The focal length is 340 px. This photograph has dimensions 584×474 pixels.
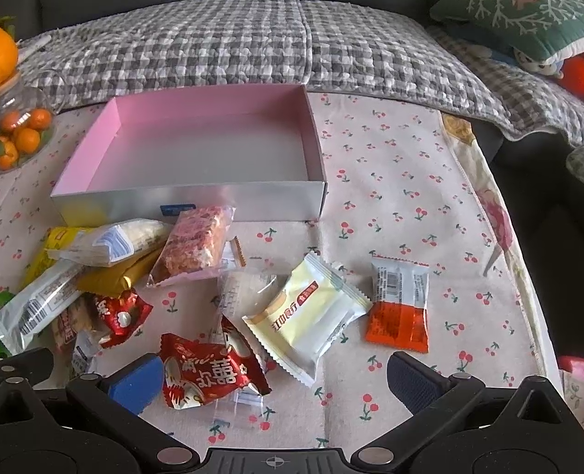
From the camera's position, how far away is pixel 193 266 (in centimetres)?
21.2

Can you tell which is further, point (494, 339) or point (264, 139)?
point (264, 139)

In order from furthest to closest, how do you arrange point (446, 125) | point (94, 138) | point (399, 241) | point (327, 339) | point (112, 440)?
point (446, 125) > point (94, 138) > point (399, 241) > point (327, 339) > point (112, 440)

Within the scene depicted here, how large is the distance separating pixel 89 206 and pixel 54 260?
2.26 inches

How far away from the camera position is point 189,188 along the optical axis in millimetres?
264

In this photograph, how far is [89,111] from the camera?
0.429 m

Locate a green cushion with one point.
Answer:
(523,15)

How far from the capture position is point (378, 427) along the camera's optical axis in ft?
0.628

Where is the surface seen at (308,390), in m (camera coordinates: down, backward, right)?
(0.099, -0.207, 0.012)

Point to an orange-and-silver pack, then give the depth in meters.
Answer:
(399, 310), 0.240 meters

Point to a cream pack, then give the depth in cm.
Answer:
[309,313], 22.4 cm

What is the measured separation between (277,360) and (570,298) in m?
0.482

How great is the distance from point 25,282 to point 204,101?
0.961 feet

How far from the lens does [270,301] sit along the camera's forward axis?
22.3cm

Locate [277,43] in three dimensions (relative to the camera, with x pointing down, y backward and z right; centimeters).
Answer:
(-28.1, -43.9, -1.8)

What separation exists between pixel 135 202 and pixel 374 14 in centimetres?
72.3

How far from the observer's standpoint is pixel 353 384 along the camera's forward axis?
21.2 cm

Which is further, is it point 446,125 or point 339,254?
point 446,125

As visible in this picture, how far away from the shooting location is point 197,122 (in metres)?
0.403

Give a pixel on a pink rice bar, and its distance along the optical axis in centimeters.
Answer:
(193, 245), 21.5 centimeters

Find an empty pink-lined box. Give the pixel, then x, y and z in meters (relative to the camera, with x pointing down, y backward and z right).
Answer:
[201,148], at (-0.101, -0.369, -0.100)

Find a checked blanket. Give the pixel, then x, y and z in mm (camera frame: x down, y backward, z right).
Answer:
(257,47), at (-271, -435, -45)

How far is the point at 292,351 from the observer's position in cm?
20.5
